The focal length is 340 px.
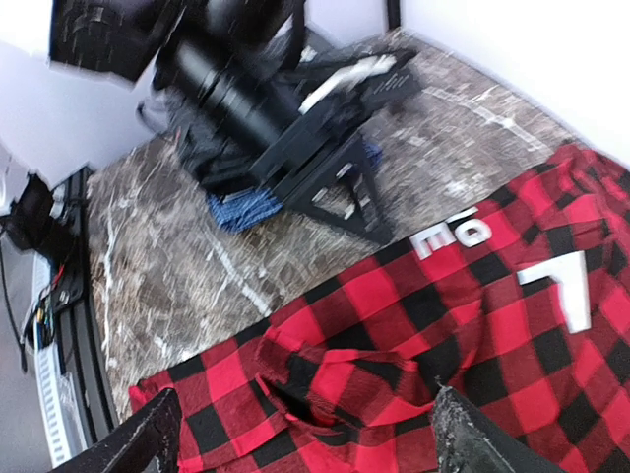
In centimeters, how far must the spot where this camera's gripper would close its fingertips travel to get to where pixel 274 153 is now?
13.9

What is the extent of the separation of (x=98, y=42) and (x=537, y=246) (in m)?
0.41

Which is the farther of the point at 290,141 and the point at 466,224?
the point at 466,224

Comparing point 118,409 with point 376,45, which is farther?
point 376,45

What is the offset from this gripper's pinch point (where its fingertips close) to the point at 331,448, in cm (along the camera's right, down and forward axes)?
(2.0, 11.6, 13.9)

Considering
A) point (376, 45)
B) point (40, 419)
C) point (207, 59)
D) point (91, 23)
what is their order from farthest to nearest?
point (376, 45), point (40, 419), point (207, 59), point (91, 23)

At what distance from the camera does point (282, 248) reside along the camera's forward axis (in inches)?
14.45

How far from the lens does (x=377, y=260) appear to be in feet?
1.04

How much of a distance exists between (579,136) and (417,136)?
0.27 m

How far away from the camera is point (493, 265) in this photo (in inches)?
11.49

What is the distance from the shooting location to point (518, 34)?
1.314 feet

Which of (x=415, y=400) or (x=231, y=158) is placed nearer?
(x=415, y=400)

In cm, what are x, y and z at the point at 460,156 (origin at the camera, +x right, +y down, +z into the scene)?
(19.7, -10.4, 39.3)

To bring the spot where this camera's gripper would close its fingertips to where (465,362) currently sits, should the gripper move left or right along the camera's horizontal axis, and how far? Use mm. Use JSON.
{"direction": "right", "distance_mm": 131}

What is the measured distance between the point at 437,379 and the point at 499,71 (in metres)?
0.53

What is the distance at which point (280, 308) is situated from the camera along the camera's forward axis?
1.078ft

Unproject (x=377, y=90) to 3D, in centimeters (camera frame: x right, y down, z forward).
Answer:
(5.1, -10.6, 22.4)

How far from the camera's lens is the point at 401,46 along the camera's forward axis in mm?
571

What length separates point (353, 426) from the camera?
0.21 m

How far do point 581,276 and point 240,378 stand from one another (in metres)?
0.34

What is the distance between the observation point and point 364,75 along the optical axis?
8.70 inches

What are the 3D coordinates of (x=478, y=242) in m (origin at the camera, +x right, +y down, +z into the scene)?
(0.172, 0.006, 0.306)

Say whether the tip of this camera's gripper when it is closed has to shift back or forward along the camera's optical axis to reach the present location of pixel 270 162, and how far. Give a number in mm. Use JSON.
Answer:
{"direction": "forward", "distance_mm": 96}

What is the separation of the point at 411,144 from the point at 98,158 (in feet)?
1.86

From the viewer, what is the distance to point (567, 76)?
1.184 ft

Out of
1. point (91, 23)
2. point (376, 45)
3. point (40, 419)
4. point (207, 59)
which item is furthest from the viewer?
point (376, 45)

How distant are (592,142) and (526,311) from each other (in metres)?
0.35
